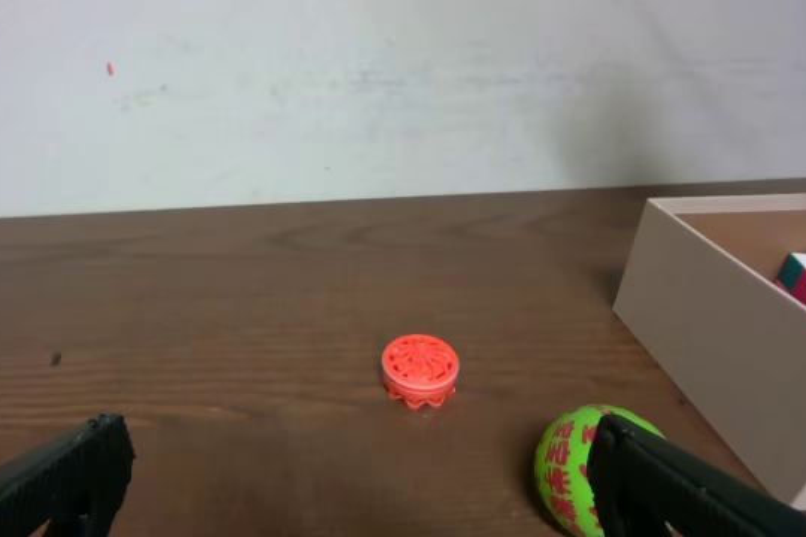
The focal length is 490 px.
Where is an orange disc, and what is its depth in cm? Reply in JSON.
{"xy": [418, 358], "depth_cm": 33.3}
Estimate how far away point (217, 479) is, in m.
0.281
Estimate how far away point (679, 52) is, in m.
0.559
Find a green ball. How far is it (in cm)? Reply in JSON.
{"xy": [564, 445], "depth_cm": 23.2}
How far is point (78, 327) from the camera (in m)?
0.409
